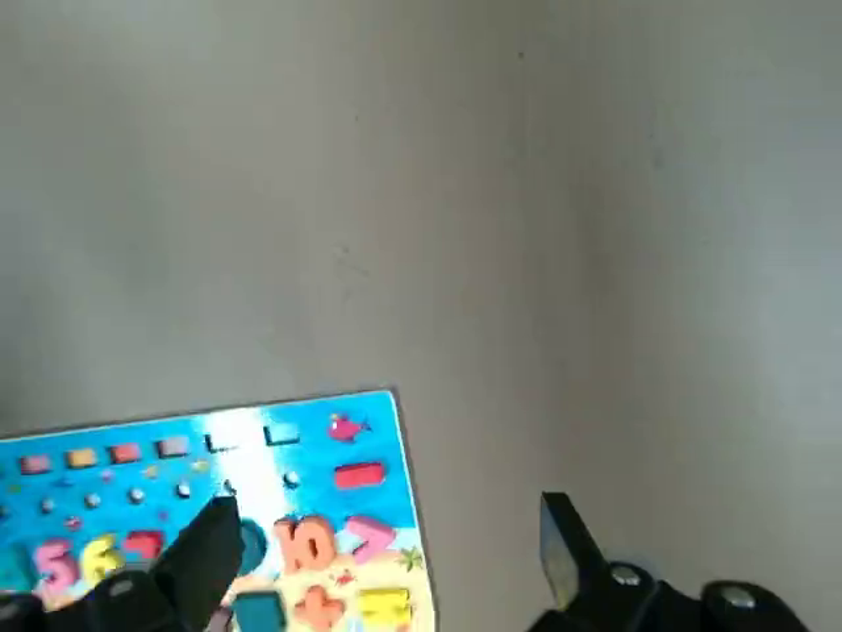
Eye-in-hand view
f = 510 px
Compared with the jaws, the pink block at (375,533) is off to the left.
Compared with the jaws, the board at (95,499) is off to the left.
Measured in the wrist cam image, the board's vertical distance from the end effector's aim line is 10.1 cm down.
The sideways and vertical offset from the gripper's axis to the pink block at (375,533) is 2.3 cm left and 10.8 cm down.
